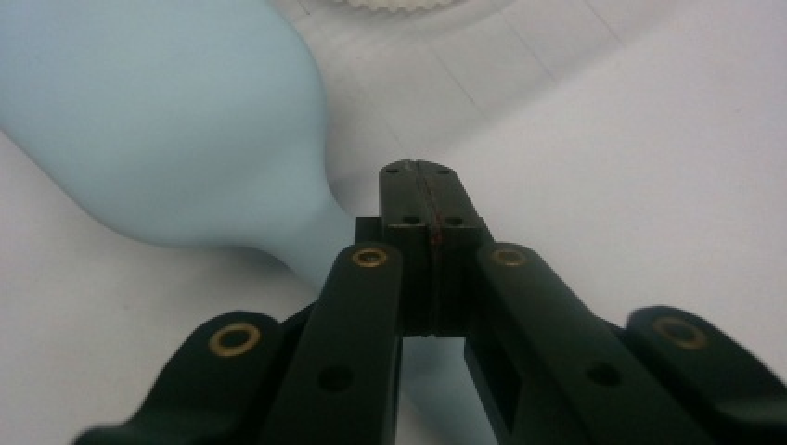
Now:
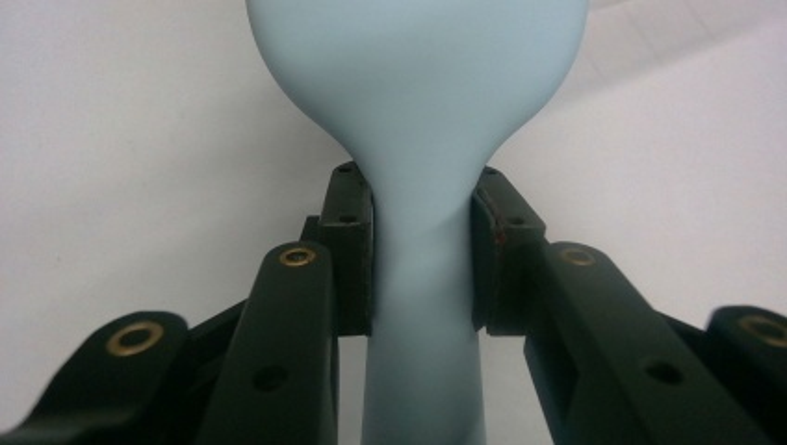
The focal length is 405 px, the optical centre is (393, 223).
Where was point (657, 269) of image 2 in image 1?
hidden
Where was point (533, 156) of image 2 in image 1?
hidden
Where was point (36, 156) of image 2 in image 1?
out of view
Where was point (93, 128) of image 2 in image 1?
out of view
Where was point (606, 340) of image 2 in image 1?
on the gripper
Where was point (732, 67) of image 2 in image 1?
[644, 67]
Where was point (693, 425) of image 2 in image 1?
on the gripper
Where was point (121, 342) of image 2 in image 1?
on the gripper
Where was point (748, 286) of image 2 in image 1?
hidden
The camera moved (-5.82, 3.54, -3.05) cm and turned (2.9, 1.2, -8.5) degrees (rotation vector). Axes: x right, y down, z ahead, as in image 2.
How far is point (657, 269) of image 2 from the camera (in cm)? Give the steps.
Match in image 1: hidden, so can't triangulate
Depth by eye ≈ 15.8 cm
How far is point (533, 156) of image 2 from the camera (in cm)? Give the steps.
Match in image 1: hidden, so can't triangulate
Depth by eye ≈ 16.4 cm
